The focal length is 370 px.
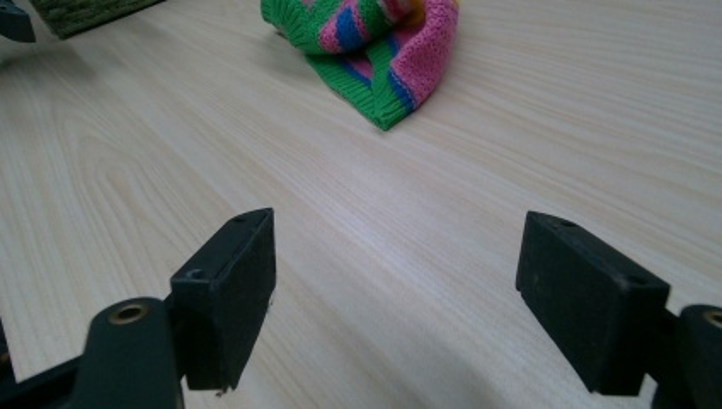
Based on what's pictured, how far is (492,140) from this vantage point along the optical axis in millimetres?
197

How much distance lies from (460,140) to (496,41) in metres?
0.11

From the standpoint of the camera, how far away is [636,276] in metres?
0.07

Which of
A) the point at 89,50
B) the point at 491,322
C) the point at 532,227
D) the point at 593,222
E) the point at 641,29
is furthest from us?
the point at 89,50

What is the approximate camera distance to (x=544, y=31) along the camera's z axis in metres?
0.26

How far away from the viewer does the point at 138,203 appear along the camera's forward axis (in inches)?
8.06

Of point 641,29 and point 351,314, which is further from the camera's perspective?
point 641,29

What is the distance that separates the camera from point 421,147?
201mm

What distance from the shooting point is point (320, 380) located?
13.1 cm

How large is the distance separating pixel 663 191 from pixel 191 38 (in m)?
0.37

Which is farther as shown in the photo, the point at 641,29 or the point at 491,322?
the point at 641,29

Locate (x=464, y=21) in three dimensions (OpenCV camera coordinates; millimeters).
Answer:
(82, -144, 287)

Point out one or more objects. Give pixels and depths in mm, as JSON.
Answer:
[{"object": "garment", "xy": [375, 51], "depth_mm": 252}]

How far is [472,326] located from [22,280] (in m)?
0.21

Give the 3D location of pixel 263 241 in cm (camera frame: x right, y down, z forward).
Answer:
(-2.3, 0.8, 8.8)

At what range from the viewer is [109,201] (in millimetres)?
209

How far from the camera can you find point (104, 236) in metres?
0.19

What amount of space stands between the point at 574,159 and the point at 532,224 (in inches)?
4.38
